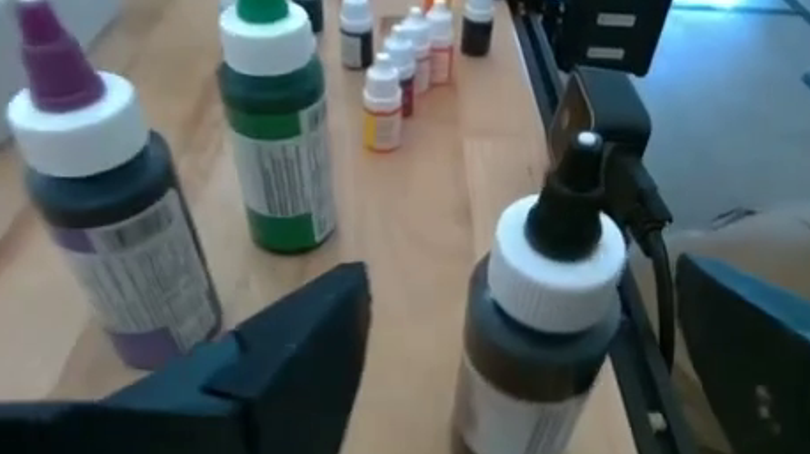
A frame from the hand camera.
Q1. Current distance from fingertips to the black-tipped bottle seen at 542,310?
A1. Approximately 1.1 centimeters

